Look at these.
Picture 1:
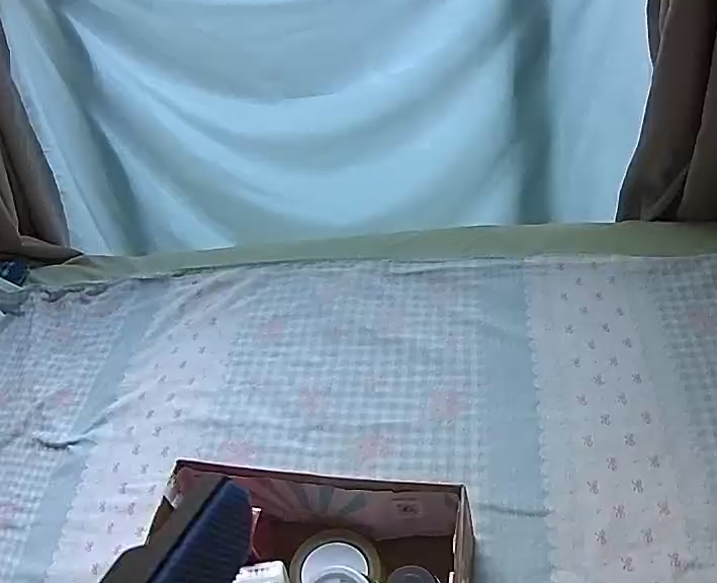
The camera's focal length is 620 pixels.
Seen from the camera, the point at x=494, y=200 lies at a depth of 1194 mm.
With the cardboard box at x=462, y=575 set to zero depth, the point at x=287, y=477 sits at 118 mm.
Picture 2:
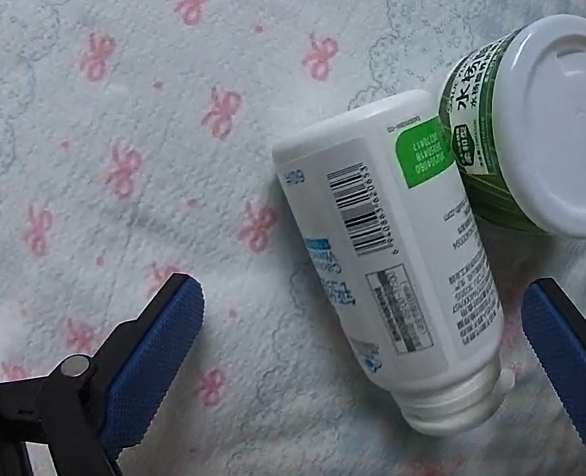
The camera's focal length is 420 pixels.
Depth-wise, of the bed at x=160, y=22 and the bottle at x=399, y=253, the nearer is the bottle.
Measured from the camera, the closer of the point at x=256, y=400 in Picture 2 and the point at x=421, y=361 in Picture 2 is the point at x=421, y=361 in Picture 2.
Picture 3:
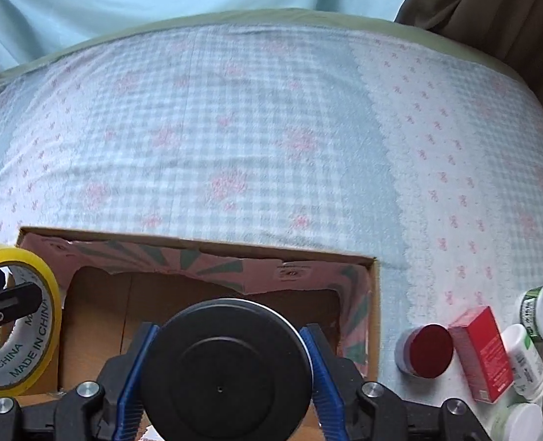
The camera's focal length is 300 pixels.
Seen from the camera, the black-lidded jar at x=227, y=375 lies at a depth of 74 mm.
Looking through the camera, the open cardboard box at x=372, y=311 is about 194 mm away.
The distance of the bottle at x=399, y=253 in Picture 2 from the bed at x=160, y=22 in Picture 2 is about 103 mm.
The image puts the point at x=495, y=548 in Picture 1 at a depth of 583 mm.
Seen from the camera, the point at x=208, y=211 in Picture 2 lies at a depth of 133 mm.
